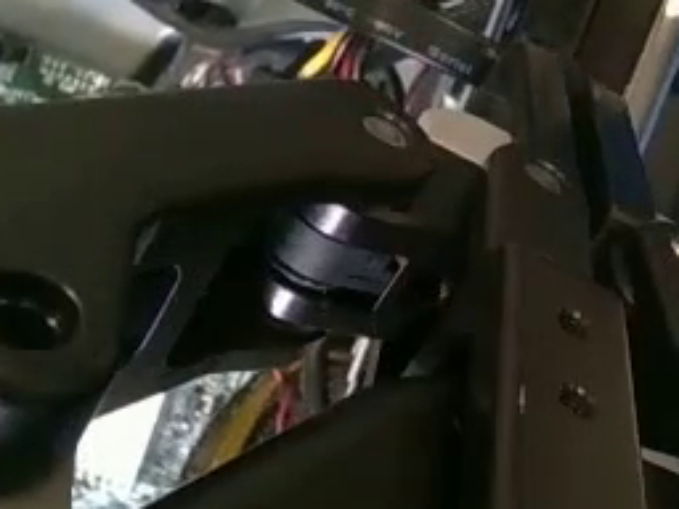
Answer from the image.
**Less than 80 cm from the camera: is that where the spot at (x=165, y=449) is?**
yes

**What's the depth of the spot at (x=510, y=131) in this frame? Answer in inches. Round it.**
around 5 in

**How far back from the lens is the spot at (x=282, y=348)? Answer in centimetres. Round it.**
around 11 cm

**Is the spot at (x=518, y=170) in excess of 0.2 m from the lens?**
no

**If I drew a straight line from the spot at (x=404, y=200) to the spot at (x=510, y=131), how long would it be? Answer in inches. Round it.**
around 1 in

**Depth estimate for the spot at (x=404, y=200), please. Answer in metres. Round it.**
around 0.11 m

